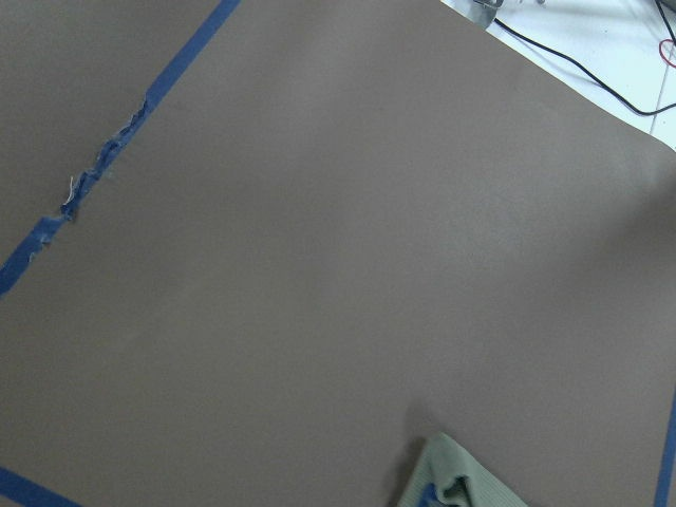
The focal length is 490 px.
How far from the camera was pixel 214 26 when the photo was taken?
0.31 meters

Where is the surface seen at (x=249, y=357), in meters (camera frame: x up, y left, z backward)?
(-0.054, 0.048, -0.264)

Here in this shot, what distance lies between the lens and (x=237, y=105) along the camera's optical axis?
30.3 cm

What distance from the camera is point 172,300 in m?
0.26

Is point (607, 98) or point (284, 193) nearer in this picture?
point (284, 193)

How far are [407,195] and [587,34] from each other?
0.41m

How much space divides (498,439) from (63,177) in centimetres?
28.6

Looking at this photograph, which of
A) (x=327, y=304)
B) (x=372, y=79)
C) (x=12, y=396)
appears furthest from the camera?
(x=372, y=79)

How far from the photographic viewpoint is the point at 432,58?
35.7cm

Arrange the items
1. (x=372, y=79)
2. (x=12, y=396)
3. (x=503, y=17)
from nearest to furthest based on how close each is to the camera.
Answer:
(x=12, y=396), (x=372, y=79), (x=503, y=17)

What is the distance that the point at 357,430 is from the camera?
0.883 feet

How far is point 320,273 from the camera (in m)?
0.29

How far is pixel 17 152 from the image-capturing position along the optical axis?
0.850ft

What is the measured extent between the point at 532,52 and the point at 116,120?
1.467 feet

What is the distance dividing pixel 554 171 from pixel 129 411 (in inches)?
12.53

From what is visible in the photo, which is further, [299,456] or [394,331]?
[394,331]

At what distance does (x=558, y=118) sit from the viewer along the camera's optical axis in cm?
37.6

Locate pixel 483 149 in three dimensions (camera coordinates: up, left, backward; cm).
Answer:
(7.6, -10.2, -34.8)

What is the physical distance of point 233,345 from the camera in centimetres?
26.3

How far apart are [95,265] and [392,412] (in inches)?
7.03

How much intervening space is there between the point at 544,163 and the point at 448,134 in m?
0.08

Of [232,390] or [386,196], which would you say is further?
[386,196]

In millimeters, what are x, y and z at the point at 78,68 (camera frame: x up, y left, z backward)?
(108, 149, -281)
